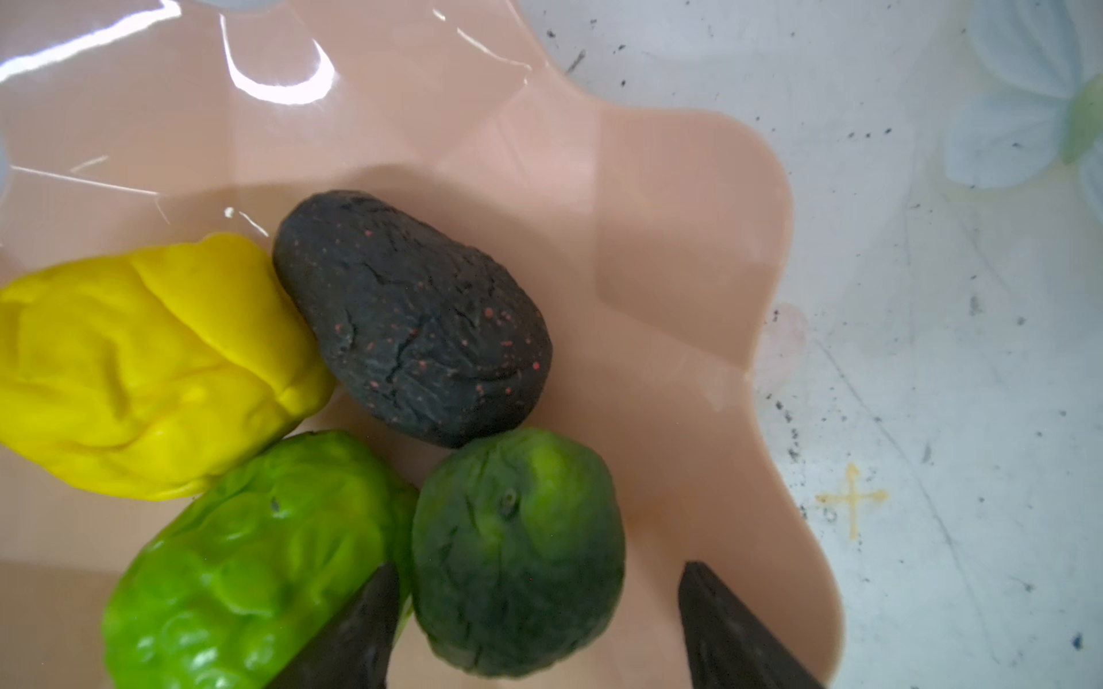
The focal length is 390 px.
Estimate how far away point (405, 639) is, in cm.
14.0
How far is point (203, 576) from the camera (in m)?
0.080
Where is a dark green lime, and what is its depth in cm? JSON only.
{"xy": [516, 548], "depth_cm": 7.8}
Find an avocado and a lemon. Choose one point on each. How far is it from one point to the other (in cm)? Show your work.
Avocado: at (412, 321), depth ≈ 9.7 cm
Lemon: at (149, 363), depth ≈ 8.7 cm
Gap across the image ≈ 5.6 cm
Depth gap = 9.7 − 8.7 = 1.0 cm
Total distance = √(gap across the image² + depth gap²) = √(5.6² + 1.0²) = 5.7 cm
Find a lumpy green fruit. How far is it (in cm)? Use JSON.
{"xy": [256, 560], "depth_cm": 8.2}
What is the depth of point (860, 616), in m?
0.149
